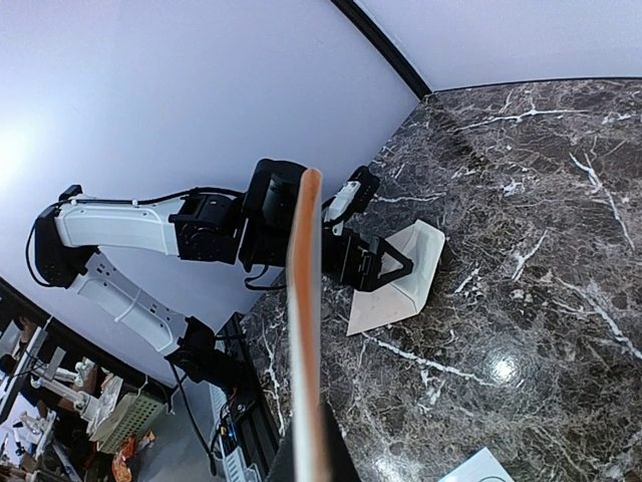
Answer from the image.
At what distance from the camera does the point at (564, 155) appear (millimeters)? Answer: It's 348 millimeters away.
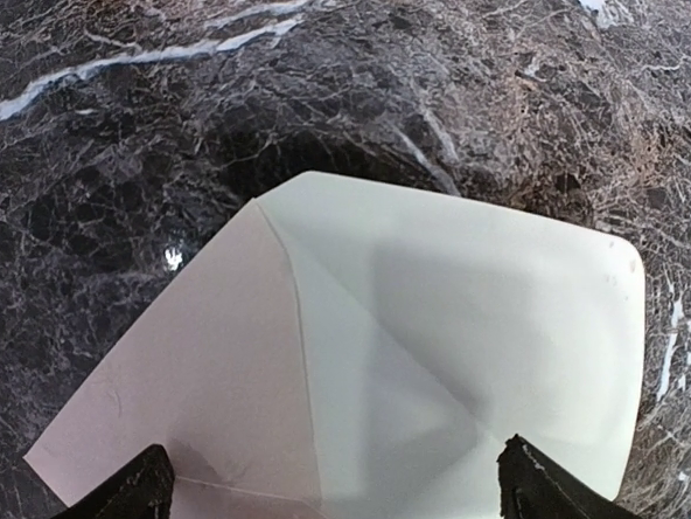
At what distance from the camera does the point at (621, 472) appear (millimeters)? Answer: It's 110 millimeters away.
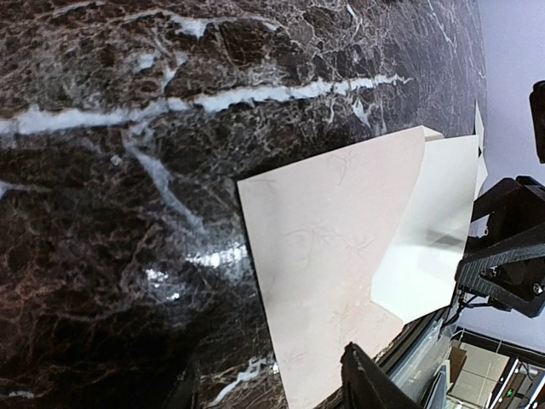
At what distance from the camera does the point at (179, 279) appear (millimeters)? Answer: It's 87 millimeters away.
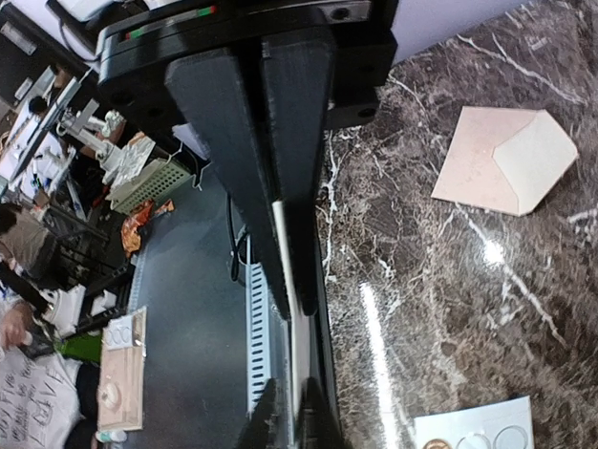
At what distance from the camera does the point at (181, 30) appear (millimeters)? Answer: It's 79 millimeters away.
